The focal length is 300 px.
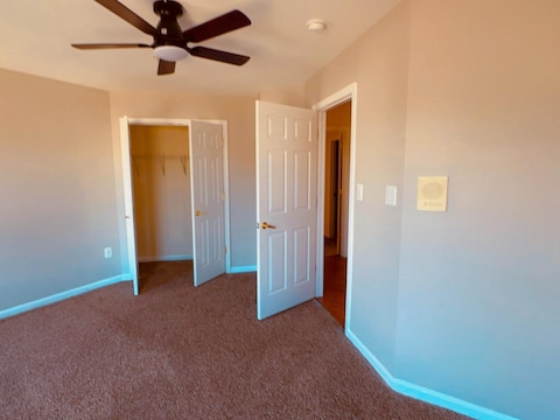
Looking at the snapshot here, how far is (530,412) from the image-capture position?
67.4 inches

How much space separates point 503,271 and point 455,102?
937 mm

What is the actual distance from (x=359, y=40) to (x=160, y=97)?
2509mm

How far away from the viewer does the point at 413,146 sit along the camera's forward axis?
6.02 ft

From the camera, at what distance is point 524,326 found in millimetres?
1659

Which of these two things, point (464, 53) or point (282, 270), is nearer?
point (464, 53)

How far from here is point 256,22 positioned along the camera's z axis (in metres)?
2.00

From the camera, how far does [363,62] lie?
2236mm

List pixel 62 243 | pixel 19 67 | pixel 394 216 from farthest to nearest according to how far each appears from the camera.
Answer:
1. pixel 62 243
2. pixel 19 67
3. pixel 394 216

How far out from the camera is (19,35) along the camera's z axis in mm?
2063

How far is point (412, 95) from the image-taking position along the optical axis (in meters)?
1.82

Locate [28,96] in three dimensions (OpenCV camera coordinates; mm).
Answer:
(-2515, -1137, 2827)

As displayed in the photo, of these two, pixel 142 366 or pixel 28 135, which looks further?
pixel 28 135

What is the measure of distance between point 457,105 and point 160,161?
4.02m

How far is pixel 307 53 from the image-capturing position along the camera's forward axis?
8.32 feet

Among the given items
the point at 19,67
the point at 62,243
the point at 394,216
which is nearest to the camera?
the point at 394,216

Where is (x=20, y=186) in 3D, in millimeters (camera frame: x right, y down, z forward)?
(-2605, -241, 2831)

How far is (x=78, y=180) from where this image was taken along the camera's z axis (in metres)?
3.30

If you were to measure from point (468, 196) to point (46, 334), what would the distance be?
341cm

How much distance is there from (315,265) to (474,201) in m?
1.83

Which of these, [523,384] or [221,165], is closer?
[523,384]

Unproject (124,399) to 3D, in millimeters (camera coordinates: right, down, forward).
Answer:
(-991, 1199, 1835)

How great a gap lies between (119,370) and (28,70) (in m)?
2.89
